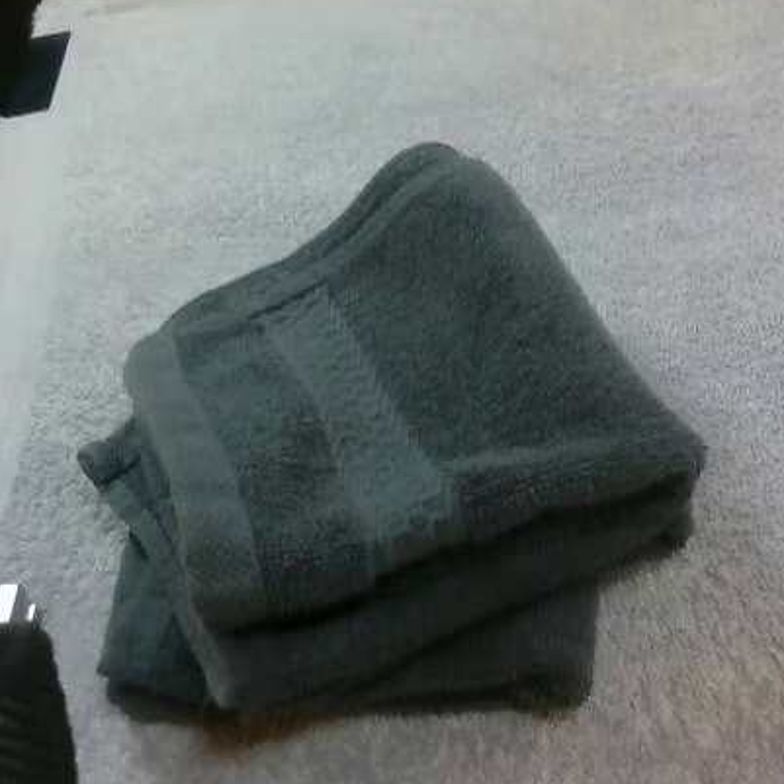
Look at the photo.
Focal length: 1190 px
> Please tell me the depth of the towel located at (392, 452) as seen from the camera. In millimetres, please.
About 329 mm from the camera.
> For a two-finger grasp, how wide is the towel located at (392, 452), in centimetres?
I'd estimate 17.0 cm.
